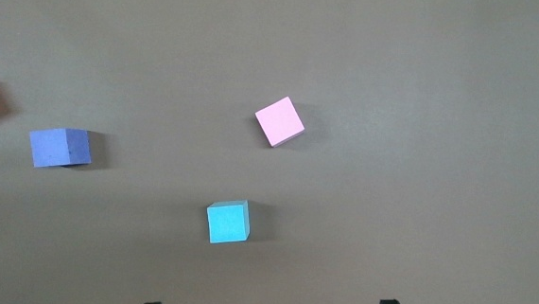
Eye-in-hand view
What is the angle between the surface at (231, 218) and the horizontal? Around 1°
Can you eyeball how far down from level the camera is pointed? Around 84°
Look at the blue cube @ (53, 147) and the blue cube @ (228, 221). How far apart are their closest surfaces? Around 9.2 in
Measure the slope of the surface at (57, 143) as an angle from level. Around 0°
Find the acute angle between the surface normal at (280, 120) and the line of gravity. Around 1°
